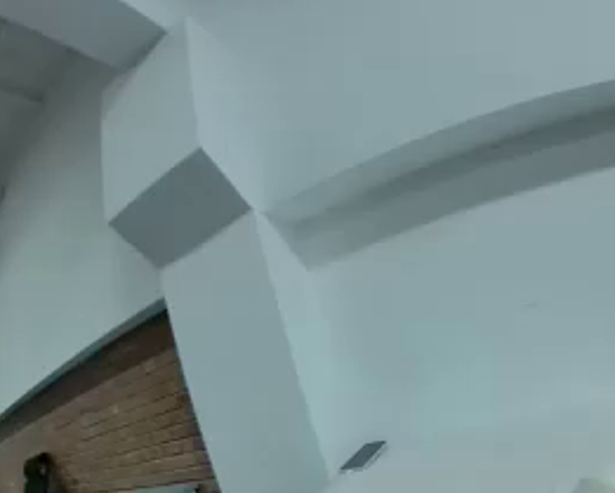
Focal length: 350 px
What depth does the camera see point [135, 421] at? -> 5.2 ft
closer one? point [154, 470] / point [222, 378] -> point [222, 378]
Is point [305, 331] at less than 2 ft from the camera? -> no
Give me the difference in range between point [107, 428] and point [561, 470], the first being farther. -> 4.3 ft
